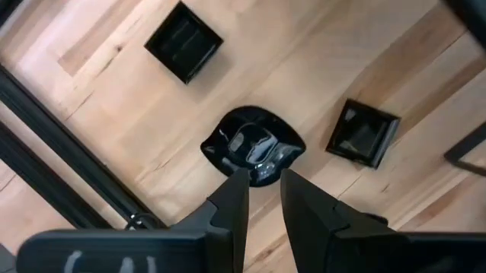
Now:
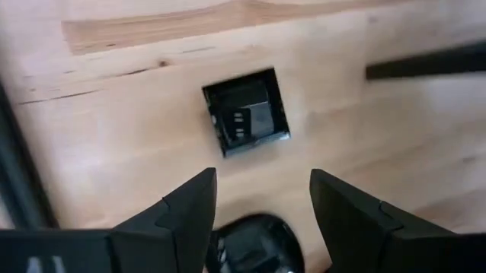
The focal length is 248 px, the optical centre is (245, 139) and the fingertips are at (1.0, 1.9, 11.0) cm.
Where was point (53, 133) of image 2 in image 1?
[89, 129]
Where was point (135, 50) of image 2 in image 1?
[99, 51]
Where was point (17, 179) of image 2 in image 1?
[85, 162]
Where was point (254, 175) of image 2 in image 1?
[222, 87]
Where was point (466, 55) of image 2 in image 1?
out of view
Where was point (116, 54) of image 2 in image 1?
[91, 61]
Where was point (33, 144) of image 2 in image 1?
[84, 141]
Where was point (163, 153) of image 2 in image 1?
[151, 110]
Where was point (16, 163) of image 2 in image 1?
[81, 153]
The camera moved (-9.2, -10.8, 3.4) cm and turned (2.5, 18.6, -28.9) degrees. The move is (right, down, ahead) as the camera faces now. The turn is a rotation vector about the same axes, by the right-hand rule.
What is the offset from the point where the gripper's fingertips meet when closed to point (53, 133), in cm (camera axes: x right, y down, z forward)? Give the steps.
Match in image 1: (89, 129)
Lens distortion: small
Without the rotation = (89, 129) rotated by (-2.5, -18.6, 28.9) degrees = (-19, 17)
Parallax in y = 17 - 133 = -116 px
Pixels from centre = 17 - 139 = -122 px
Depth = (focal length * move down - pixels from centre * move ahead) / parallax = (248 * (-10.8) - (-122) * 3.4) / (-116) = (-2678.4 - (-414.8)) / (-116) = -2263.6 / (-116) = 19.5 cm
Right of the camera: about -15.3 cm
Down from the camera: about -0.5 cm
Offset = (right, down, depth) - fingertips = (-15.3, -0.5, 19.5) - (1.0, 1.9, 11.0) = (-16.3, -2.4, 8.5) cm
Is that point where the fingertips would close? no
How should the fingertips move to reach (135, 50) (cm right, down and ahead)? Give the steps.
Match in image 1: (99, 51)
Lens distortion: small
Without the rotation = (99, 51) rotated by (-2.5, -18.6, 28.9) degrees = (52, -53)
Parallax in y = -53 - 50 = -103 px
Pixels from centre = -53 - 139 = -192 px
Depth = (focal length * move down - pixels from centre * move ahead) / parallax = (248 * (-10.8) - (-192) * 3.4) / (-103) = (-2678.4 - (-652.8)) / (-103) = -2025.6 / (-103) = 19.7 cm
Right of the camera = (x - centre x) * depth / focal length = (135 - 245) * 19.7 / 248 = -8.7 cm
Down from the camera = (y - centre y) * depth / focal length = (50 - 139) * 19.7 / 248 = -7.1 cm
Offset = (right, down, depth) - fingertips = (-8.7, -7.1, 19.7) - (1.0, 1.9, 11.0) = (-9.7, -9.0, 8.7) cm
Is that point where the fingertips would close? no
